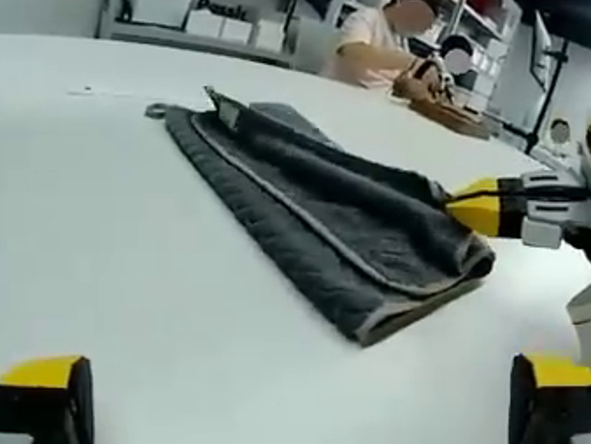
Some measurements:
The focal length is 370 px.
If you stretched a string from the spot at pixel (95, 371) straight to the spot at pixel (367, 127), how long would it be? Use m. 0.707 m
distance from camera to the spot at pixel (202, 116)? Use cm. 40.7 cm
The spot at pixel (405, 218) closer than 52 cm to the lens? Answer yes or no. yes
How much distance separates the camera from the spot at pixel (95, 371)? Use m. 0.133 m
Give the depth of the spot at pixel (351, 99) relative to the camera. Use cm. 104.0 cm
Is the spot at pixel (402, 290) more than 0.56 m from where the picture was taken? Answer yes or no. no
